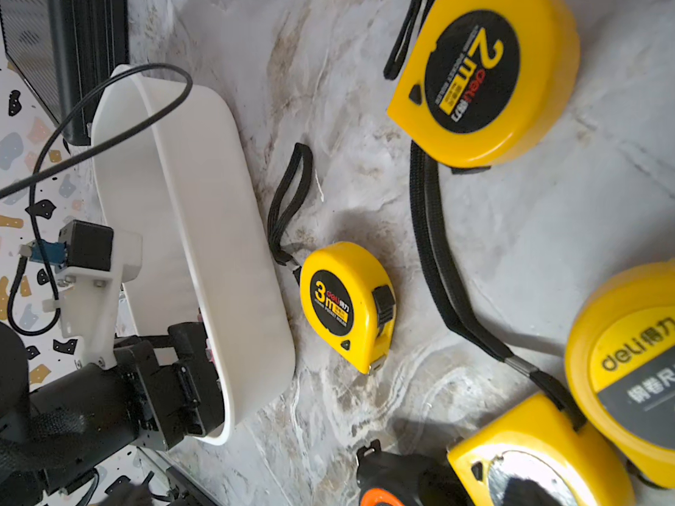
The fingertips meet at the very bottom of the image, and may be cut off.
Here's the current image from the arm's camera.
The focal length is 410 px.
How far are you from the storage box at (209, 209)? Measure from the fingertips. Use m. The fingertips are 0.194 metres from the storage box at (209, 209).
